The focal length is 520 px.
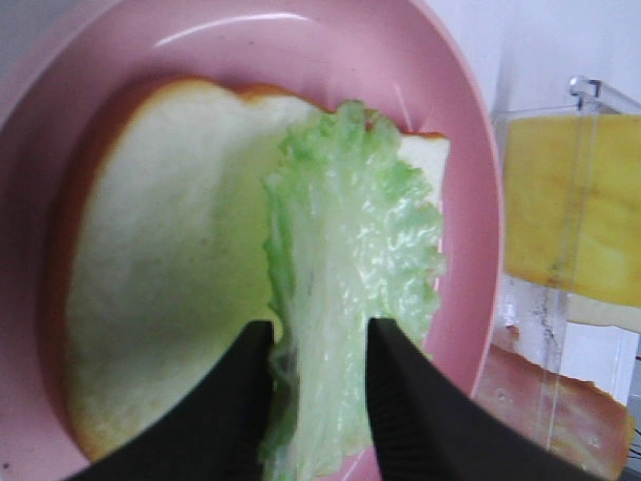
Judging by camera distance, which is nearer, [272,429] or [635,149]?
[272,429]

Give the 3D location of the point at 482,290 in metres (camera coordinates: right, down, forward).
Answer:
(0.070, 0.022, 0.227)

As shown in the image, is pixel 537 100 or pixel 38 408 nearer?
pixel 38 408

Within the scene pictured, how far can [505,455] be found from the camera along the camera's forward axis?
6.9cm

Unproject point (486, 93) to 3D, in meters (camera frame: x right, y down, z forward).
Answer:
(0.083, -0.073, 0.258)

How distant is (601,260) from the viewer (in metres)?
0.23

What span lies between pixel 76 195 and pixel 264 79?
0.226 feet

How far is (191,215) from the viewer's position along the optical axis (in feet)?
0.38

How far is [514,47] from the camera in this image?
10.64 inches

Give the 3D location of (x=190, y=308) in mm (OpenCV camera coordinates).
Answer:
(-30, 16, 120)

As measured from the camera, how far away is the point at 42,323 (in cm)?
11.0

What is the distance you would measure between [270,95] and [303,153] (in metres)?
0.02

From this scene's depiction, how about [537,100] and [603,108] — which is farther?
[537,100]

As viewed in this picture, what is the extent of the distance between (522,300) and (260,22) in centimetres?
18.6

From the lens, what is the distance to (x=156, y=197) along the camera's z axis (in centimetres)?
11.1

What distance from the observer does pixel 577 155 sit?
23.2 centimetres

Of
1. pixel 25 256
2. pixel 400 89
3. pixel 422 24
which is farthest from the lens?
pixel 400 89

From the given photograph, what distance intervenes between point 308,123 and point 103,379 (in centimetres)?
7.8

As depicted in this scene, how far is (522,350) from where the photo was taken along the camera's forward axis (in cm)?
25.5

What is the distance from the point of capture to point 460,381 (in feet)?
0.75

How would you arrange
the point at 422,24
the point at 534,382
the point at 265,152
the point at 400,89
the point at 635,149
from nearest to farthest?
1. the point at 265,152
2. the point at 422,24
3. the point at 400,89
4. the point at 635,149
5. the point at 534,382

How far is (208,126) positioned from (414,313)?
79 millimetres

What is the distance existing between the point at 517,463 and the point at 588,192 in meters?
0.20
